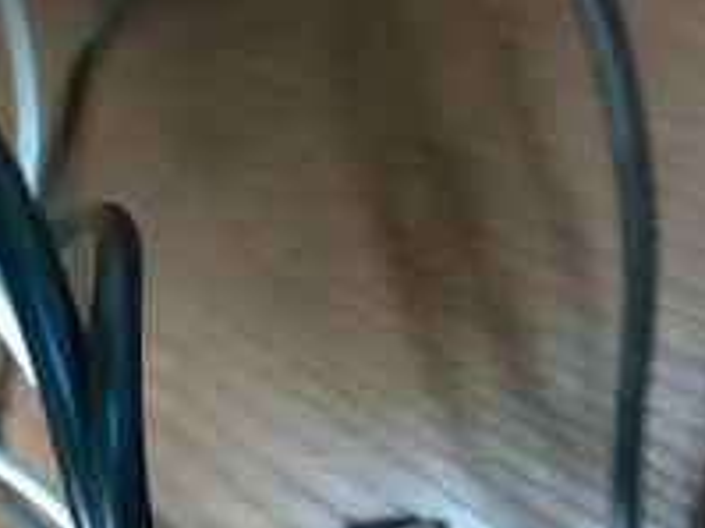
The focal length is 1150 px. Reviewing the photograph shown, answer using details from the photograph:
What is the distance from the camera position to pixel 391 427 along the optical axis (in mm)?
210

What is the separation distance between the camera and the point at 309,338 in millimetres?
220

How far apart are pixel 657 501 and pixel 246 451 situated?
78 millimetres

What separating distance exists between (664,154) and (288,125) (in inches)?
2.77

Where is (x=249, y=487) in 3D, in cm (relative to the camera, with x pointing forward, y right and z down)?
(22.4, -2.0, 4.4)

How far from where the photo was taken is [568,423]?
194 mm

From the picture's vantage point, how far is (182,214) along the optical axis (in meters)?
0.238

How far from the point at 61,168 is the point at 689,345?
0.140 metres

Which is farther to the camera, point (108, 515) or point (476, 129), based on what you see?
point (476, 129)

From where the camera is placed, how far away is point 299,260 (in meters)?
0.223

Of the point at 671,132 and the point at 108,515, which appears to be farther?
the point at 671,132

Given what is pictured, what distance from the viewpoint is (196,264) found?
23.5 centimetres

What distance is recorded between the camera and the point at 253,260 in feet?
0.748

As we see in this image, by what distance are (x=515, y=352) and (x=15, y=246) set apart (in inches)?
4.52

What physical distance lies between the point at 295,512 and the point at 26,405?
0.074m

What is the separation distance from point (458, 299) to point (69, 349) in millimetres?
116

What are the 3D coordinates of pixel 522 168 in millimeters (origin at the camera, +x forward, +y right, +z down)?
(202, 27, -15)

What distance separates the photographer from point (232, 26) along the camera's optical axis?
235 mm

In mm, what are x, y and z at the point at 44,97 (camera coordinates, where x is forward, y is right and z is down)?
(261, -71, -38)

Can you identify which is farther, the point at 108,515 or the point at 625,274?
the point at 625,274

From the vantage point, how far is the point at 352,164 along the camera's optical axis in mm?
218
